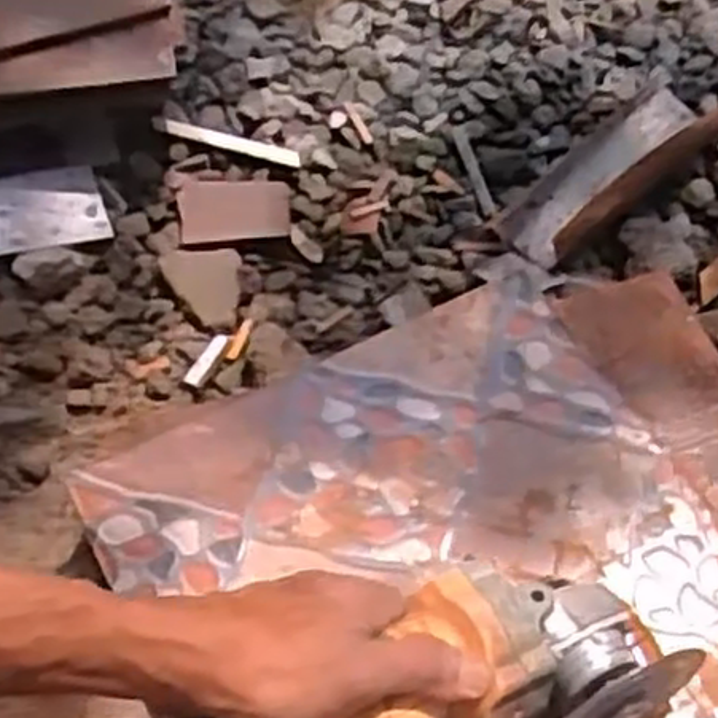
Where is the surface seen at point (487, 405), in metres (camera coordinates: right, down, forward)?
(0.075, 0.027, 0.641)

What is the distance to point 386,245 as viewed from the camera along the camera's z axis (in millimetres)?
847

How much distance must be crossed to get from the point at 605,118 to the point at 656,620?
468 mm

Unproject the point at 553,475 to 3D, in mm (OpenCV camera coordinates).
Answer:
(109, 65, 611)

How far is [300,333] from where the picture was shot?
2.637 feet

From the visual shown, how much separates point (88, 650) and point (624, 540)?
29.9 centimetres

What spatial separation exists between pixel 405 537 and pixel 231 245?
12.62 inches

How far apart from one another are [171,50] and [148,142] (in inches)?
3.90

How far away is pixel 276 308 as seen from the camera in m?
0.81

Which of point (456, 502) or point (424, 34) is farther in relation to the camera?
point (424, 34)

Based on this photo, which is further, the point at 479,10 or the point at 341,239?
the point at 479,10

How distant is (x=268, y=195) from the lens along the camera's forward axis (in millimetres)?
860

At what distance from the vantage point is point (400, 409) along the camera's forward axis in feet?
2.11

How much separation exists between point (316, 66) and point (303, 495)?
0.44 m

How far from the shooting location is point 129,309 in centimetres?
80.8

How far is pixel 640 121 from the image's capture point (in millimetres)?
880

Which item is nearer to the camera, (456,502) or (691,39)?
(456,502)

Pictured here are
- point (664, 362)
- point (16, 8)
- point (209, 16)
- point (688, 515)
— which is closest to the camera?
point (688, 515)

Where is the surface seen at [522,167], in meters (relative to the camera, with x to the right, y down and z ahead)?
(0.129, -0.150, 0.867)

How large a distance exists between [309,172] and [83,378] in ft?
0.78

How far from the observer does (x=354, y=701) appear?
1.430ft

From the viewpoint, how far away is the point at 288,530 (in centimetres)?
60.2

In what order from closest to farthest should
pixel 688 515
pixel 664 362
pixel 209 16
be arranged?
pixel 688 515 → pixel 664 362 → pixel 209 16
